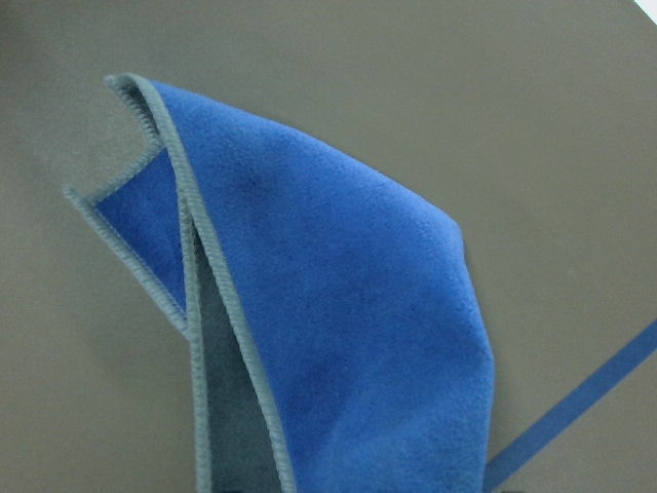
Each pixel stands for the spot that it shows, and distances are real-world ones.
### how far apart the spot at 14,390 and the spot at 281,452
12.3 cm

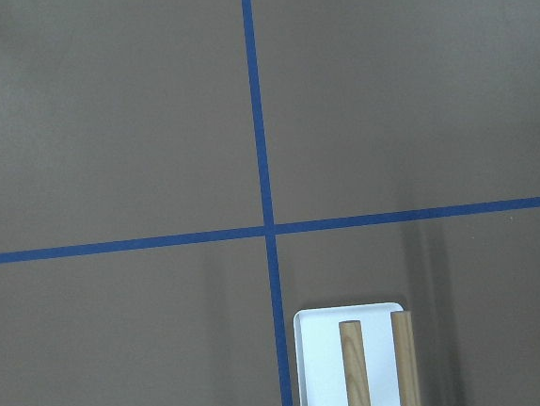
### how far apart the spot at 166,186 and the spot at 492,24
39.1 cm

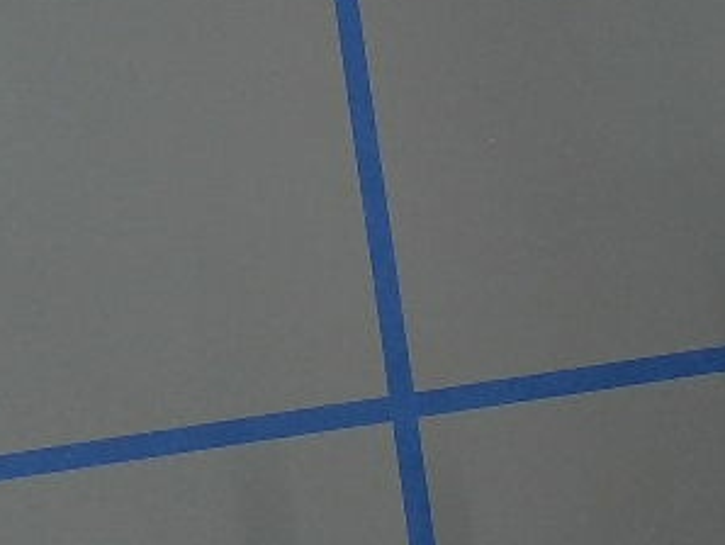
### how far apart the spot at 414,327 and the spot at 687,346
11.0 cm

